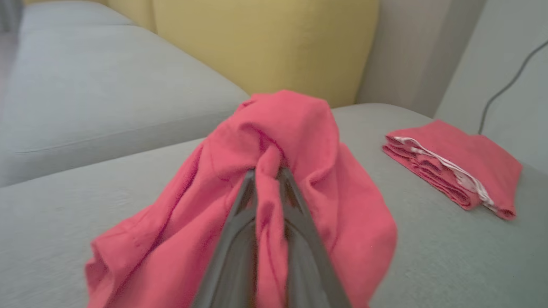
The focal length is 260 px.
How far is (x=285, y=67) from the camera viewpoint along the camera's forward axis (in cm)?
65.5

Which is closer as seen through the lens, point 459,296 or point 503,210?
point 459,296

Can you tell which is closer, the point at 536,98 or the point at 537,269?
the point at 537,269

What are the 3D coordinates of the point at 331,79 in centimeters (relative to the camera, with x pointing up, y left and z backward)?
(20.4, -15.7, -71.0)

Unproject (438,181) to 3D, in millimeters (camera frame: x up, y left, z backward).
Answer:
(-40, -237, -372)

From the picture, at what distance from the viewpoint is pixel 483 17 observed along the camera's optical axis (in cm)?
75.0

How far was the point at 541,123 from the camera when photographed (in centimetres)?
70.6

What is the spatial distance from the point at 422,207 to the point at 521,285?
0.121 m

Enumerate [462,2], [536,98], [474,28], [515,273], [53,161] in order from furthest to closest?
1. [474,28]
2. [536,98]
3. [462,2]
4. [53,161]
5. [515,273]

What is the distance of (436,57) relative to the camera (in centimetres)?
70.0

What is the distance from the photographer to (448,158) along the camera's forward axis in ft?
1.296

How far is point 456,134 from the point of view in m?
0.460

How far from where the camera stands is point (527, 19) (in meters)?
0.678

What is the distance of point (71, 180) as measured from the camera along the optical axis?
12.49 inches

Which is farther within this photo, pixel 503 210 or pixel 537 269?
pixel 503 210

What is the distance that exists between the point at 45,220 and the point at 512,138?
1098mm

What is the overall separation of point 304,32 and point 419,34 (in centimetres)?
32.9

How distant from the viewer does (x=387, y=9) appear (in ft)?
2.384

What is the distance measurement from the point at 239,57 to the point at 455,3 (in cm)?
57.9

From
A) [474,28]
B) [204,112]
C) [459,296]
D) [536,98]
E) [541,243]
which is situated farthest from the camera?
[474,28]

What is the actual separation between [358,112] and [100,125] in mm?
547

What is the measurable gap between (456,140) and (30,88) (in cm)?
89.6

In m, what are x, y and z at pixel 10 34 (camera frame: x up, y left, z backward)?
(1.198, 2.617, -2.363)
